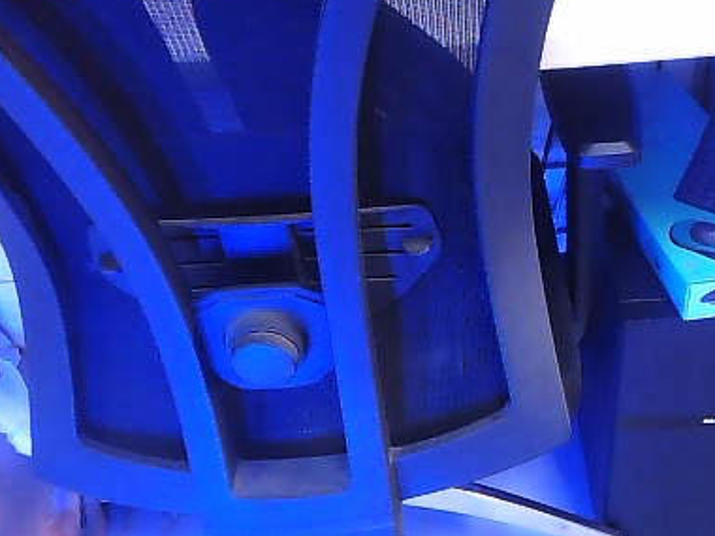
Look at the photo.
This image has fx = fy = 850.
between point [582, 348] and point [301, 151] which is further from camera
Answer: point [582, 348]
Point [446, 316] — depth, in inches?
Answer: 24.6 inches
Distance of point [454, 303] relative to point [301, 151], in inches?
Answer: 6.3 inches
Can you see whether point [461, 222] or point [633, 399] is farther from the camera?
Answer: point [633, 399]
Estimate how far from the lens point [458, 294] is. Use inches.
Answer: 24.3 inches
Under 10 inches from the camera, point [454, 303]?
Answer: no
How far do you reckon point [458, 294] is from point [633, 399], in inches?
Answer: 14.0 inches
